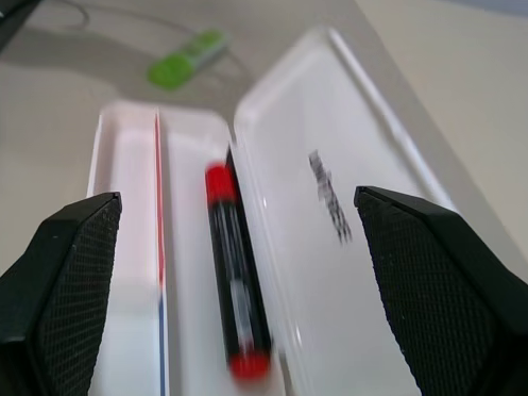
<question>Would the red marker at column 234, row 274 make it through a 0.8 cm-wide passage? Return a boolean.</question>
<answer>false</answer>
